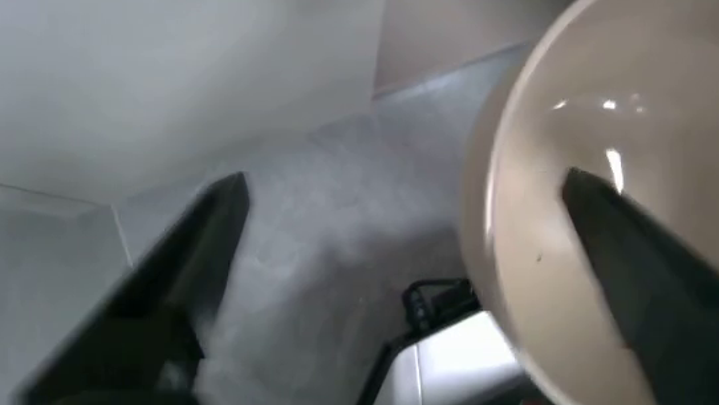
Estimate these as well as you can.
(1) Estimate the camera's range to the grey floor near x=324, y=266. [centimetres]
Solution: 70.0 centimetres
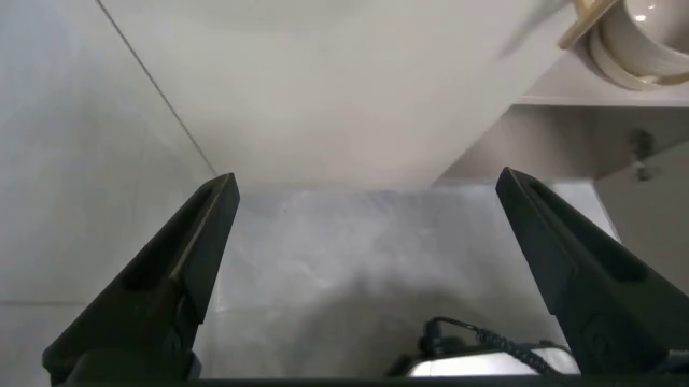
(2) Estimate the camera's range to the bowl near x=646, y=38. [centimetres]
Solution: 41.1 centimetres
